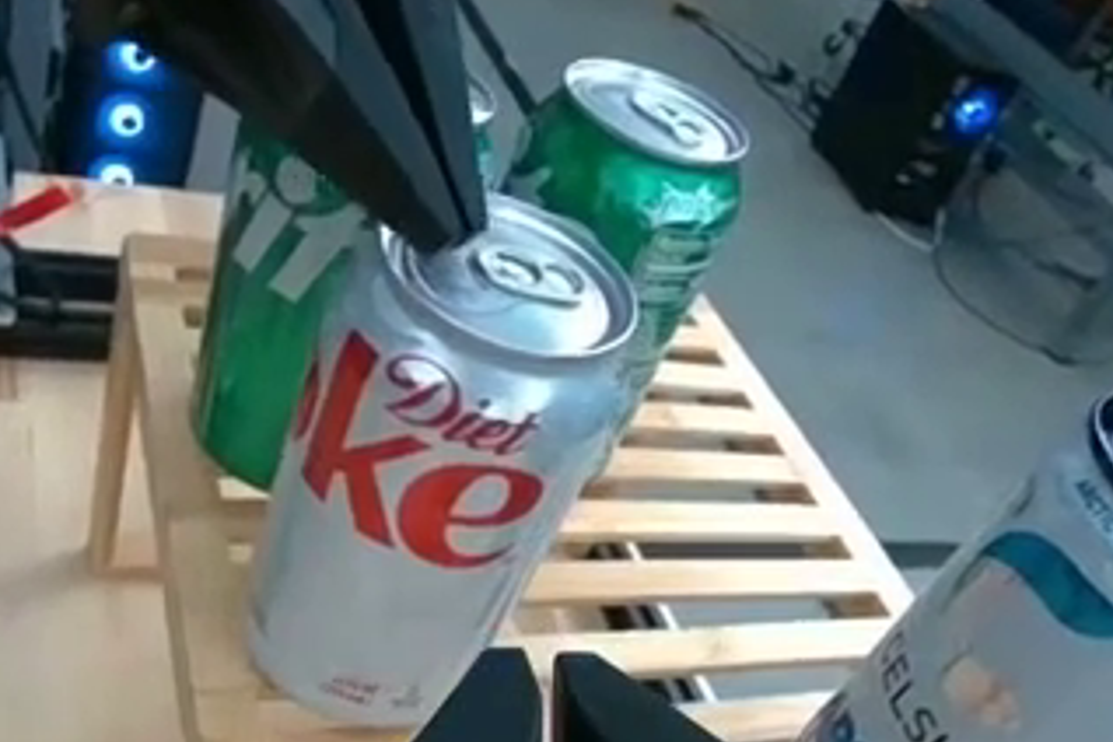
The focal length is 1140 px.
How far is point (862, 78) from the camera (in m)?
3.37
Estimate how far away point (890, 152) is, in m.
3.28
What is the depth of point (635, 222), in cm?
29.9
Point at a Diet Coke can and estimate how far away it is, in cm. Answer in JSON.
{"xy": [460, 414], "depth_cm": 21.3}
